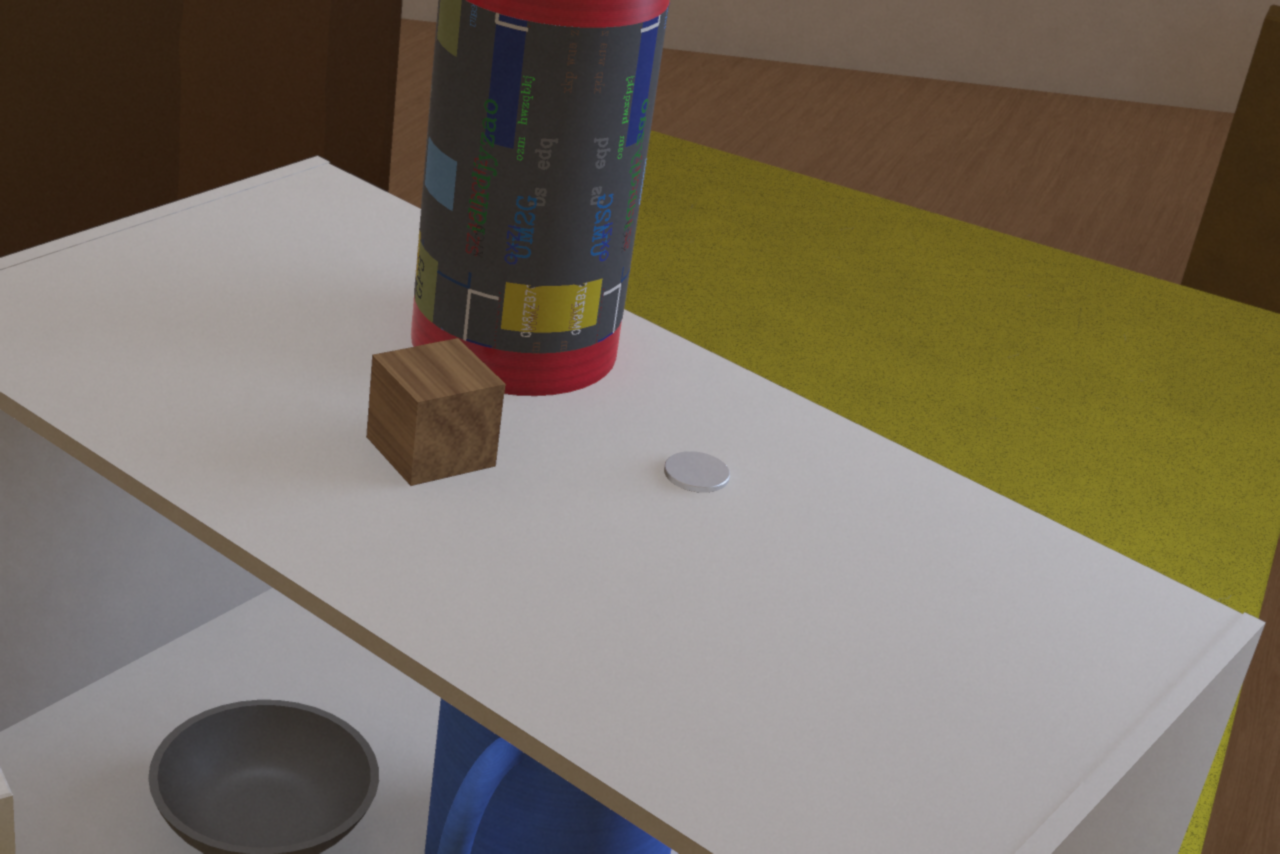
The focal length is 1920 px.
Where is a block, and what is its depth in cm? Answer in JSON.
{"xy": [434, 411], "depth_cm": 52.1}
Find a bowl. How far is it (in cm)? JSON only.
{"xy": [263, 779], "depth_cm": 68.3}
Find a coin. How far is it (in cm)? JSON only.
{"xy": [696, 471], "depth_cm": 55.3}
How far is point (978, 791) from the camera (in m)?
0.453
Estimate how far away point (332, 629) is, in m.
0.767
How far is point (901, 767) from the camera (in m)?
0.456
